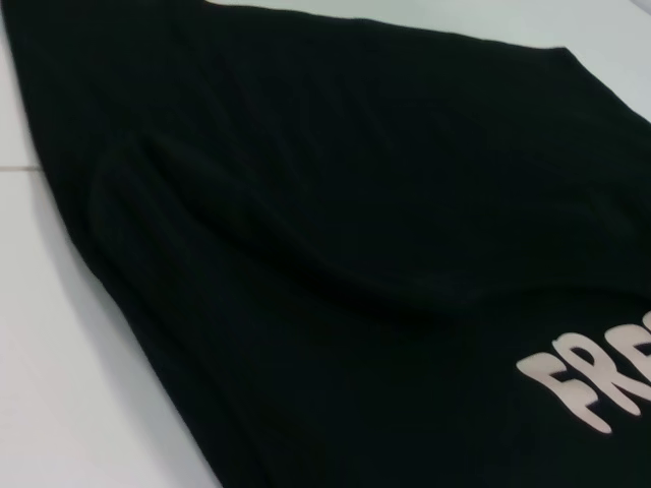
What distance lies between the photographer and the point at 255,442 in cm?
21.5

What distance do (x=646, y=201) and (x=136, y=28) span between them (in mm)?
346

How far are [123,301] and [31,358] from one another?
0.04 m

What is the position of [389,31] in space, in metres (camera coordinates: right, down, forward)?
(0.056, -0.172, 0.494)

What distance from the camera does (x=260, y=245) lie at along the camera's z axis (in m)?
0.28

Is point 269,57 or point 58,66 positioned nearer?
point 58,66

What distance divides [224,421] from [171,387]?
0.88 inches

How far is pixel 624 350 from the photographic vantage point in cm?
31.1

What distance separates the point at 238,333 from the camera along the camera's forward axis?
9.41 inches

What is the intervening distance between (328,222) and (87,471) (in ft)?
0.53

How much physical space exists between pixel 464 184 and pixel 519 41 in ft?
0.99

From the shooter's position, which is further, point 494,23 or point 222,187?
point 494,23

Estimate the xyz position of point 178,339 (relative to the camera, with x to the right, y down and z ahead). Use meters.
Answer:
(-0.053, 0.034, 0.233)

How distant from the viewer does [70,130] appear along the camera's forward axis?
29.6 centimetres

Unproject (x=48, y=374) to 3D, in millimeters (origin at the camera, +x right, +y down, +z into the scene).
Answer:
(-91, 43, 211)

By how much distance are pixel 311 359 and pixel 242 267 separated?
0.05m

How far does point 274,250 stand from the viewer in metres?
0.28

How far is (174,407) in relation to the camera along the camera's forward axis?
218mm

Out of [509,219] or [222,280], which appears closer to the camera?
[222,280]

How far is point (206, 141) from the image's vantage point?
0.32m

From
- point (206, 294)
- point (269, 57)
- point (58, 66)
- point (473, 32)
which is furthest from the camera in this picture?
point (473, 32)

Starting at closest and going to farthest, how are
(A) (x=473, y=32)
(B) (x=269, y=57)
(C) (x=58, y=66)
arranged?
(C) (x=58, y=66)
(B) (x=269, y=57)
(A) (x=473, y=32)

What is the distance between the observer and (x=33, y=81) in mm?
312
